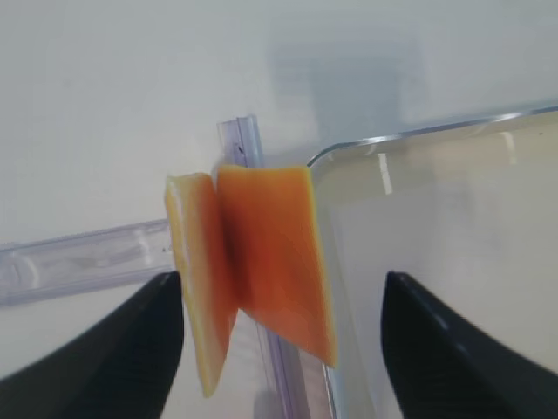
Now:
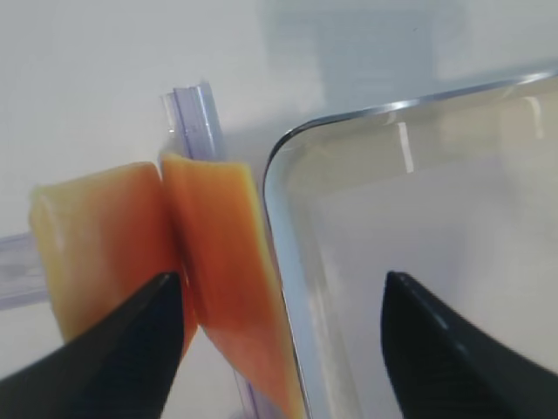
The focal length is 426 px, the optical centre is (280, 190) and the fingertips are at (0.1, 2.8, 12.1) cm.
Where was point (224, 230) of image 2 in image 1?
[282, 220]
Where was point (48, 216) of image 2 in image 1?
[175, 197]
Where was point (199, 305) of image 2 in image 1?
[243, 292]
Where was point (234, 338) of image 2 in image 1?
[282, 312]
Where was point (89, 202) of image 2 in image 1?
[192, 193]
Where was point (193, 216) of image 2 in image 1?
[253, 212]
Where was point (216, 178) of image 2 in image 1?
[280, 179]
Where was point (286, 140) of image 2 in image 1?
[317, 158]
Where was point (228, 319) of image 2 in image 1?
[279, 299]
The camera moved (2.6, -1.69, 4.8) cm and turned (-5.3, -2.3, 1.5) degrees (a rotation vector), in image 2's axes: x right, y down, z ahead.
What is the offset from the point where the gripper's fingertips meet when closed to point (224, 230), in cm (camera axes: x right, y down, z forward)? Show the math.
Match in image 1: (282, 220)
Lens distortion: small
Without the rotation = (282, 220) rotated by (5.3, 2.3, -1.5) degrees = (299, 180)
Disparity in x = 299 - 224 = 75 px
Pixels from centre = 299 - 280 = 19 px
Depth = (focal length · move right - pixels from centre · move ahead) / disparity = (426 · 2.6 - 19 · 4.8) / 75 = (1107.6 - 91.2) / 75 = 1016.4 / 75 = 13.6 cm
Right of the camera = (x - centre x) · depth / focal length = (224 - 280) · 13.6 / 426 = -1.8 cm
Down from the camera = (y - centre y) · depth / focal length = (230 - 190) · 13.6 / 426 = 1.3 cm
From the fingertips = (right, down, depth) - fingertips = (-1.8, 1.3, 13.6) - (0.1, 2.8, 12.1) = (-1.9, -1.5, 1.5) cm
Would the fingertips close on that exact spot? no
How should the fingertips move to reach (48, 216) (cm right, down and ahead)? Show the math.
Match in image 1: (175, 197)
Lens distortion: small
Without the rotation = (175, 197) rotated by (5.3, 2.3, -1.5) degrees = (192, 160)
Disparity in x = 192 - 48 = 144 px
Pixels from centre = 192 - 280 = -88 px
Depth = (focal length · move right - pixels from centre · move ahead) / disparity = (426 · 2.6 - (-88) · 4.8) / 144 = (1107.6 - (-422.4)) / 144 = 1530 / 144 = 10.6 cm
Right of the camera = (x - centre x) · depth / focal length = (48 - 280) · 10.6 / 426 = -5.8 cm
Down from the camera = (y - centre y) · depth / focal length = (216 - 190) · 10.6 / 426 = 0.6 cm
From the fingertips = (right, down, depth) - fingertips = (-5.8, 0.6, 10.6) - (0.1, 2.8, 12.1) = (-5.9, -2.2, -1.5) cm
Would the fingertips close on that exact spot? no
